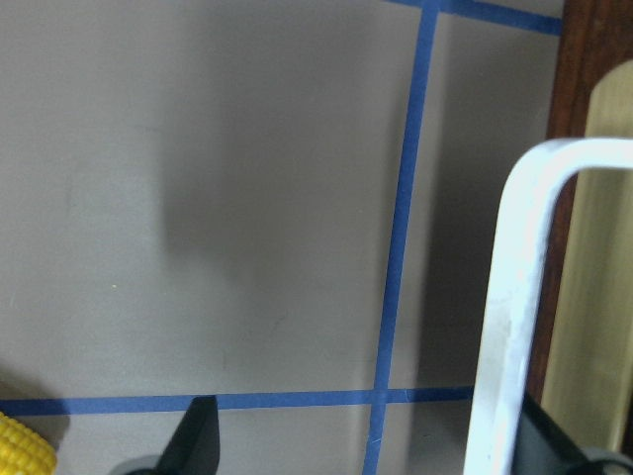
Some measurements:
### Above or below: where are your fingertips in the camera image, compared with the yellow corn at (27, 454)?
Above.

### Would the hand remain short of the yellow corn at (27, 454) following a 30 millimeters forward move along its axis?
Yep.

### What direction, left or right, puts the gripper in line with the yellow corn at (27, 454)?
Left.

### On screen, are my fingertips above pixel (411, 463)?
Yep.

